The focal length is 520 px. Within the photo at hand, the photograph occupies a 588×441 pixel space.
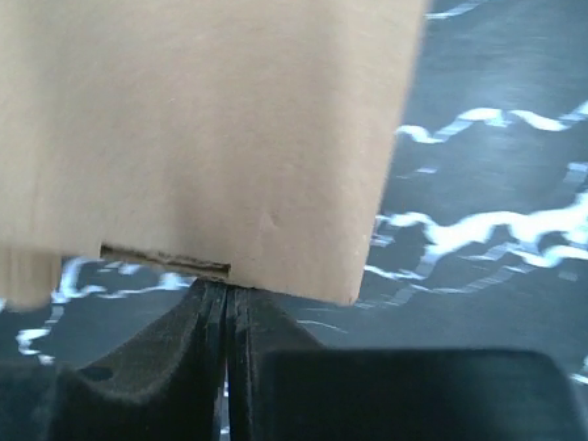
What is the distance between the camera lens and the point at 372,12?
0.375 feet

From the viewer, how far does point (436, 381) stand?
33 mm

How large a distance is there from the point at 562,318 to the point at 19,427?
0.655ft

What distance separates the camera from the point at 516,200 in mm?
180

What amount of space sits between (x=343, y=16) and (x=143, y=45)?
46mm

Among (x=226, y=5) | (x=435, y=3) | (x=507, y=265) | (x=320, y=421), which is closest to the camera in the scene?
(x=320, y=421)

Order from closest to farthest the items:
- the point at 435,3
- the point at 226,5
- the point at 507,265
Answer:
the point at 226,5, the point at 435,3, the point at 507,265

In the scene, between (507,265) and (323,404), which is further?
(507,265)

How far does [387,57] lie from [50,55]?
0.079 meters

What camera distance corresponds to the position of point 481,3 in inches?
6.44

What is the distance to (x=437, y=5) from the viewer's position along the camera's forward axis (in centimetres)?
16.3

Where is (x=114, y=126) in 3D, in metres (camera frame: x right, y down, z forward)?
(-0.043, -0.022, 0.120)

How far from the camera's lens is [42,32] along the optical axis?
0.392 ft

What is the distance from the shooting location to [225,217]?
0.122m

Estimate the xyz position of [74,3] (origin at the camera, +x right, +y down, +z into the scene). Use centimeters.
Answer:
(-5.2, -5.2, 11.8)

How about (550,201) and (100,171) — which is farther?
(550,201)

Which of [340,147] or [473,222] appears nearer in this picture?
[340,147]

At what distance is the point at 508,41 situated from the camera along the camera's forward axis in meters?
0.167

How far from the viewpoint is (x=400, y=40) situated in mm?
116

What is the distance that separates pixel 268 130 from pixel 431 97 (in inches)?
2.93

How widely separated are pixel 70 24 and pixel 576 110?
155 mm

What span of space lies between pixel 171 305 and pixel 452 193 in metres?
0.106

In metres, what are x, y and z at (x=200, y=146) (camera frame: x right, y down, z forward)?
(-0.022, -0.017, 0.121)
